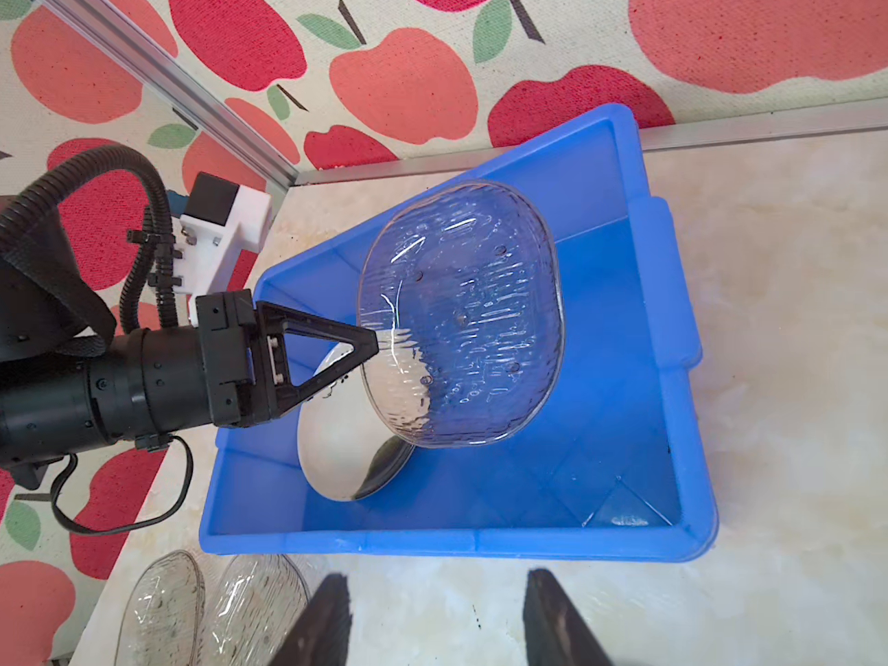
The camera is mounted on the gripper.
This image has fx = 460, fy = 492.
<question>How much farther forward along the approach axis is the blue plastic bin located at (594, 487) than the fingertips? Measure in inches. Leave out the unit.</question>
<answer>6.4</answer>
<question>Estimate the left/right move needed to align the gripper with the blue plastic bin located at (594, 487). Measure in inches.</question>
<answer>right 4.2</answer>
